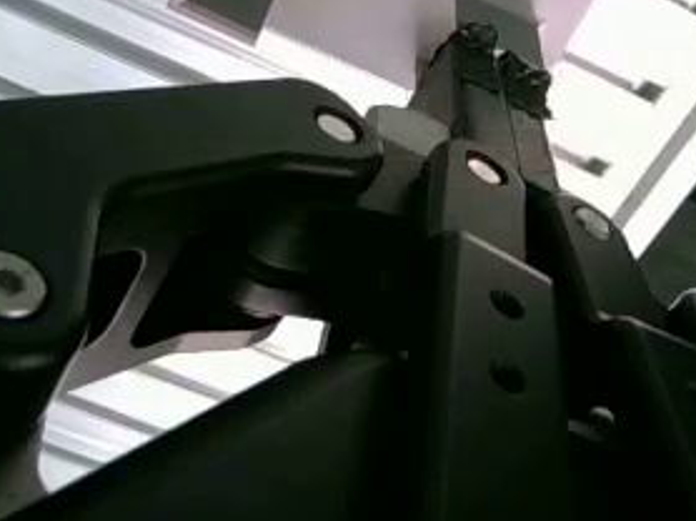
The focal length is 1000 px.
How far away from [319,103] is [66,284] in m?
0.046

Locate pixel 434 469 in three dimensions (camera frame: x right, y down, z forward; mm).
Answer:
(6, 15, 72)

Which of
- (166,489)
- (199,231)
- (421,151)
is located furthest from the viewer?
(421,151)

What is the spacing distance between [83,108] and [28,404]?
3.3cm

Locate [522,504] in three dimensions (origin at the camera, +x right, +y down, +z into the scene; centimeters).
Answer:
(1.3, 1.7, 7.3)

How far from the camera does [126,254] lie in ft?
0.325

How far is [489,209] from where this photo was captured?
0.113 metres

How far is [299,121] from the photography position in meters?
0.111

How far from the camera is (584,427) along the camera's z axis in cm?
9.7

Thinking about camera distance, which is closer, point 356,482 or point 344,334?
point 356,482

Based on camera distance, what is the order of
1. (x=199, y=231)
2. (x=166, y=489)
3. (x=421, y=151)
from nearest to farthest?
(x=166, y=489) < (x=199, y=231) < (x=421, y=151)

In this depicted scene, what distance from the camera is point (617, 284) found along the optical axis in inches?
4.55

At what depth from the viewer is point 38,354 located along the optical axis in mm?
73

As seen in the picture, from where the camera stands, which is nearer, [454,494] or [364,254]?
[454,494]

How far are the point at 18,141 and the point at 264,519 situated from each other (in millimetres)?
41

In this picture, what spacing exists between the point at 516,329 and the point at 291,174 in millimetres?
29

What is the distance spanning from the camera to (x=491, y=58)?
0.166 metres

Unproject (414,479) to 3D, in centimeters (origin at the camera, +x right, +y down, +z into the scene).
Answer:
(0.5, 1.6, 7.3)

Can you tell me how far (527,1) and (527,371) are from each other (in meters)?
0.299

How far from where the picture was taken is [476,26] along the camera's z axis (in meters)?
0.176

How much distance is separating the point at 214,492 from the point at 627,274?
0.066 m

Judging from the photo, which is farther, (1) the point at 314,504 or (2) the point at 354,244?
(2) the point at 354,244

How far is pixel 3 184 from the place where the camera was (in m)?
0.084
